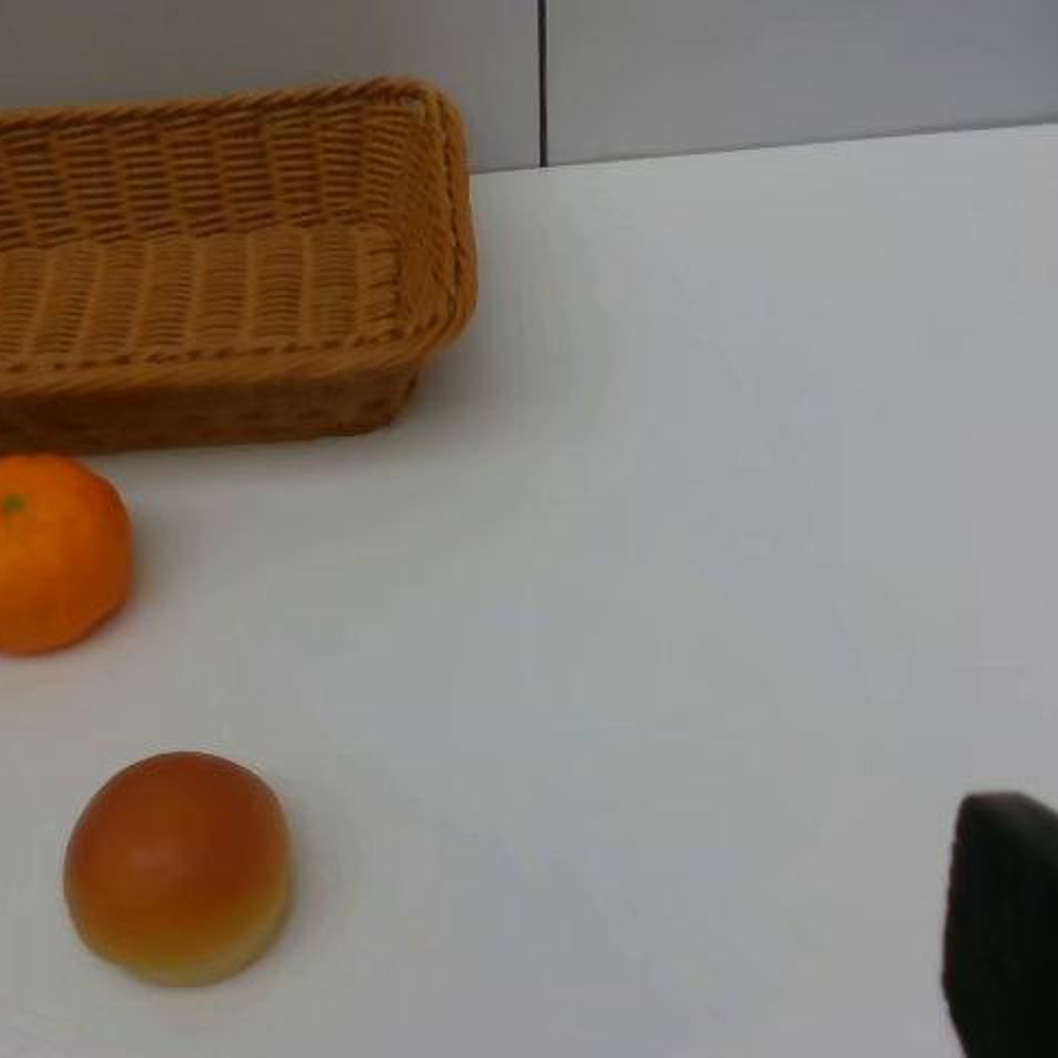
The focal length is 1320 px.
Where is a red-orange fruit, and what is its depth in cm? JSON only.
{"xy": [177, 862], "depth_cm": 35.6}
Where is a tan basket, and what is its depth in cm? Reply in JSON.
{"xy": [98, 276], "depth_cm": 58.5}
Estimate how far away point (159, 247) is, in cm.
59.8
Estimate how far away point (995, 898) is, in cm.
10.9
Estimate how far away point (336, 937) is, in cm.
38.5
